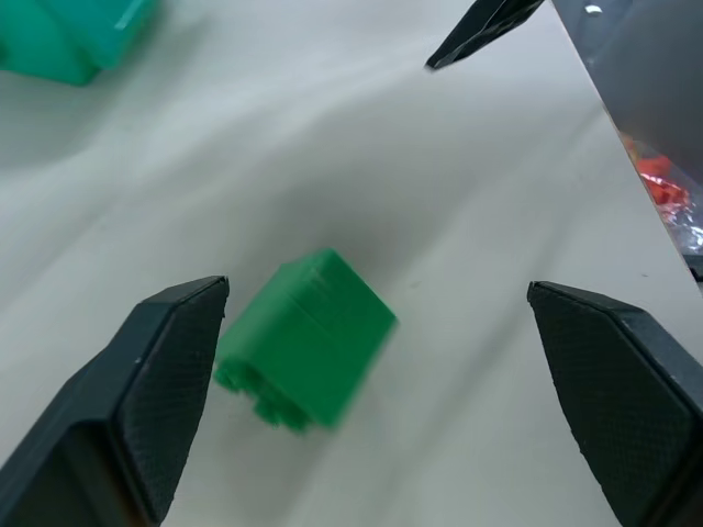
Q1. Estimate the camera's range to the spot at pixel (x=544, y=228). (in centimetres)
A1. 19.6 centimetres

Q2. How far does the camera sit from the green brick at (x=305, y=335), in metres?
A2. 0.117 metres

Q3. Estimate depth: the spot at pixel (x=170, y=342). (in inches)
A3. 2.7 inches

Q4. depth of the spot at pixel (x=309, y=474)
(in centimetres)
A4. 12.2 centimetres

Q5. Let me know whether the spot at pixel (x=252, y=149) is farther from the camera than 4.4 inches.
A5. yes

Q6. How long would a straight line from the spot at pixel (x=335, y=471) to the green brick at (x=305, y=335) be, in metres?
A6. 0.042 metres

